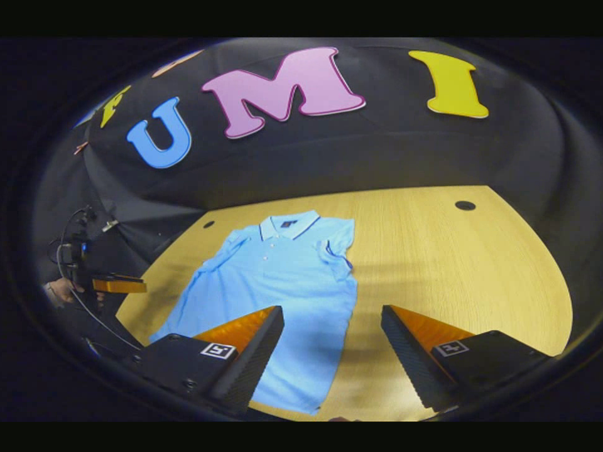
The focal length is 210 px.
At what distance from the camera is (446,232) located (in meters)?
0.355

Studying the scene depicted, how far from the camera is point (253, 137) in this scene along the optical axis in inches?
20.43

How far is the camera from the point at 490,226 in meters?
0.314

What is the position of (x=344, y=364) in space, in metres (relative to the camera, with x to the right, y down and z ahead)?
(0.049, 0.209, 0.204)

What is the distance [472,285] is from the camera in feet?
0.748

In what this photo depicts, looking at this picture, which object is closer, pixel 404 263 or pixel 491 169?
pixel 404 263

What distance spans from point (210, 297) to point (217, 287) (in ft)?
0.100

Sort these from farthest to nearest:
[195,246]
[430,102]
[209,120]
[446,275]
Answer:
[195,246]
[209,120]
[430,102]
[446,275]

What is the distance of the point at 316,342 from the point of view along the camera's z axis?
0.793 feet

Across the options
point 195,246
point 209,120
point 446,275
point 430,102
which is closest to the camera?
point 446,275

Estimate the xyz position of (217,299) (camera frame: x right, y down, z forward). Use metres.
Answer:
(-0.184, 0.173, 0.374)

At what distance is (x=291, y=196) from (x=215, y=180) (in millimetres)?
292

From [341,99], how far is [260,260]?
48.7cm

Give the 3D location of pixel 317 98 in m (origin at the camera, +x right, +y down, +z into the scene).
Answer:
(0.027, -0.362, 0.410)

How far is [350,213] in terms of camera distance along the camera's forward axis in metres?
0.536

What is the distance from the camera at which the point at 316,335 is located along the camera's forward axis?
252 mm

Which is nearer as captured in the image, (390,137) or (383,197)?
(390,137)

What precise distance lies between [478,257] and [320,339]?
33.3 cm

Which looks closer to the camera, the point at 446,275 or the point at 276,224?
the point at 446,275

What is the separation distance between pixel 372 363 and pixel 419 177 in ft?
1.895

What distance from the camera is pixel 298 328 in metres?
0.270

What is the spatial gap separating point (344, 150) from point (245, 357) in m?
0.569

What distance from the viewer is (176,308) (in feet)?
1.279
